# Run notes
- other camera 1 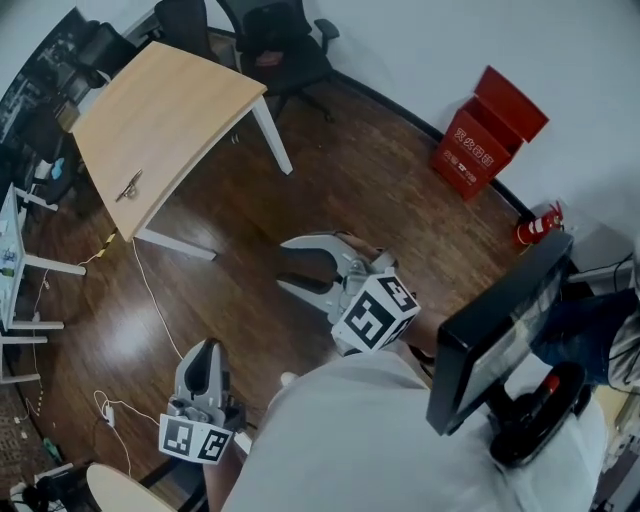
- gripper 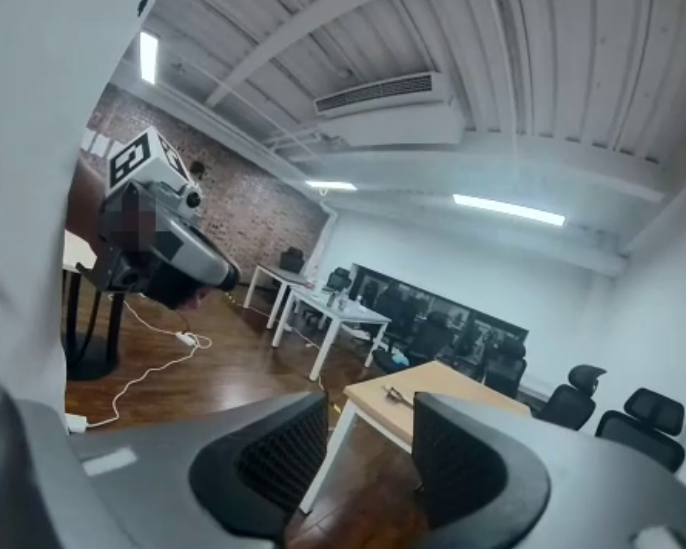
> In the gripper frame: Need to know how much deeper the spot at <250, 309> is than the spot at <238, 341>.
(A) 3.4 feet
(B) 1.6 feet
(A)
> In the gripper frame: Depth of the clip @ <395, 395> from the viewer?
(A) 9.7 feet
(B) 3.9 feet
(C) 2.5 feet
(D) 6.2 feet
(C)
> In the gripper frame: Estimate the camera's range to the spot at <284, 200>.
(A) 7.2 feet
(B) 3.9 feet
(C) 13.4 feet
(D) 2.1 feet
(C)
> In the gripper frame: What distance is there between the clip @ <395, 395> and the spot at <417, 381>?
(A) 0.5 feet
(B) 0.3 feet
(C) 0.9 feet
(C)
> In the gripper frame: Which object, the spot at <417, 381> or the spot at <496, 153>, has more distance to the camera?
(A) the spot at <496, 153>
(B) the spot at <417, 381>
(A)
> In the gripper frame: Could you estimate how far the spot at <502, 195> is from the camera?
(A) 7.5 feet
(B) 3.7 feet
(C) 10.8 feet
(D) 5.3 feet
(A)
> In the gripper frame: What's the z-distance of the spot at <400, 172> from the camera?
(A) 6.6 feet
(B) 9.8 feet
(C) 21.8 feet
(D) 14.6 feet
(B)
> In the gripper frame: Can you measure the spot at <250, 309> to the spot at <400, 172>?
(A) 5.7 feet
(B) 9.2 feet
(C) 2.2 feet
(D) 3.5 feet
(B)
